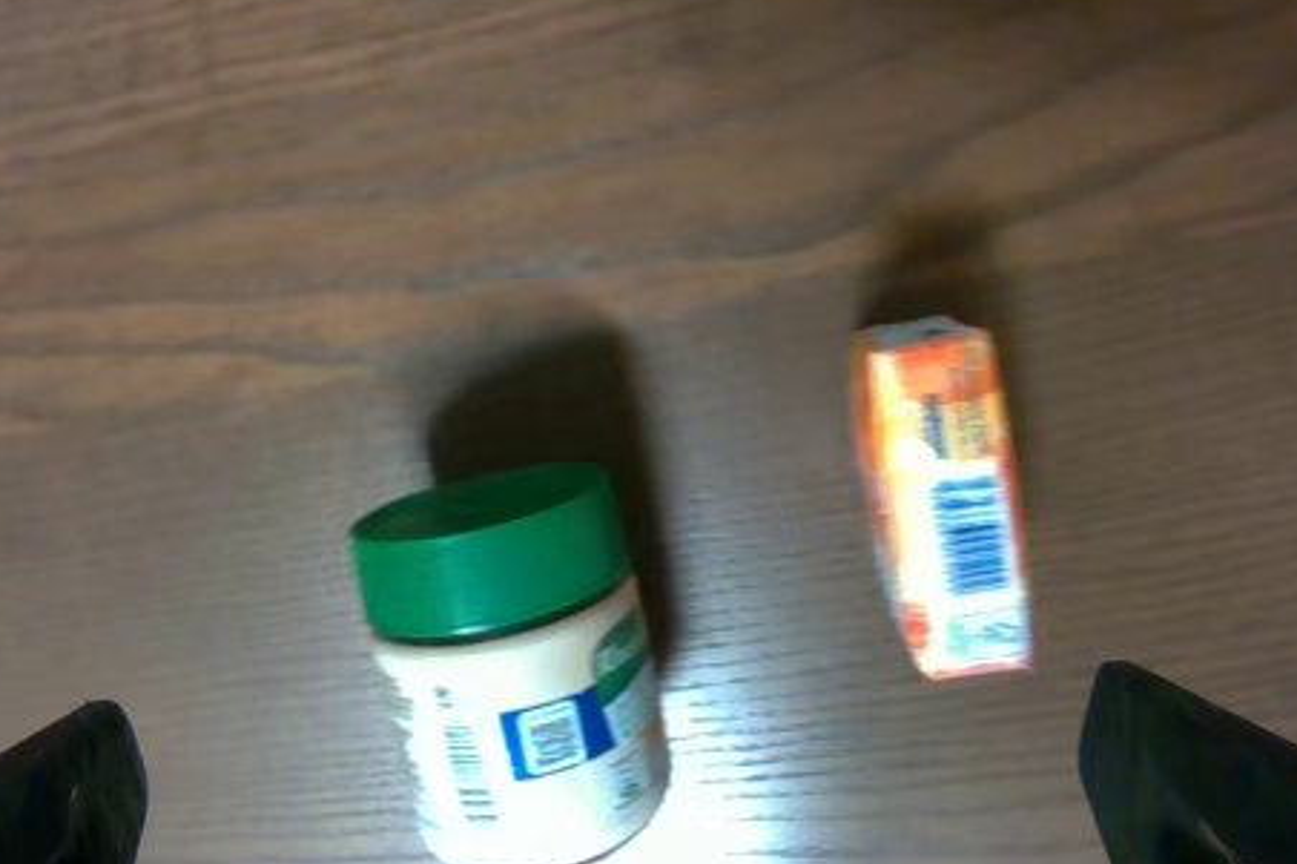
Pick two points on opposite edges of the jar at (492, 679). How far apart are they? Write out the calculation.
True span ≈ 6.0 cm
Opposite edges: (393, 703), (647, 642)
Span in pixels = √((647 − 393)² + (703 − 642)²) = 261 px
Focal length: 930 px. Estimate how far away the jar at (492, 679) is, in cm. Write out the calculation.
Depth = focal length × true span / span in pixels = 930 × 6.0 / 261 = 21.4 cm
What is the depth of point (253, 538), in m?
0.28
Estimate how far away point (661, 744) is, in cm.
22.7
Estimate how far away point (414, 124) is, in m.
0.25
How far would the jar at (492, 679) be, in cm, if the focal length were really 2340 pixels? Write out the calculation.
Depth = focal length × true span / span in pixels = 2340 × 6.0 / 261 = 53.8 cm
